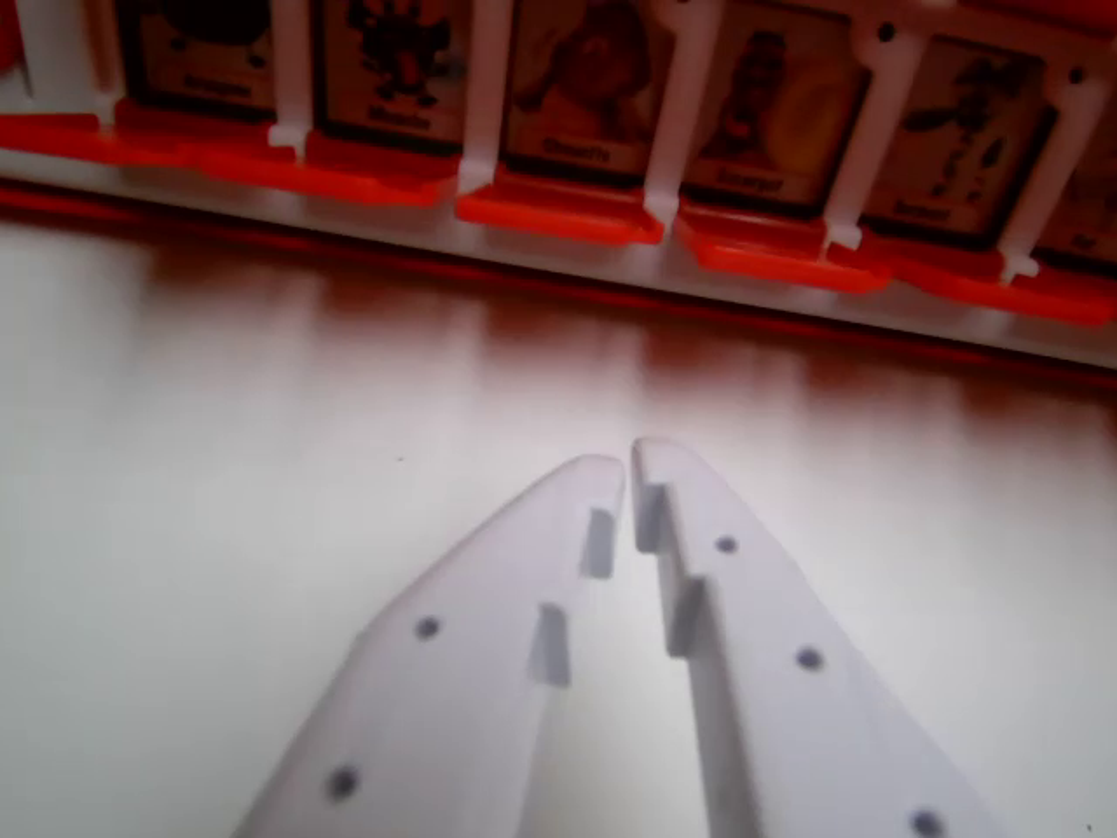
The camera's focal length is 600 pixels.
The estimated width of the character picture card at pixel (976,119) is 2 centimetres.
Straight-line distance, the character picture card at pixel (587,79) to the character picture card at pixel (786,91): 3 centimetres.
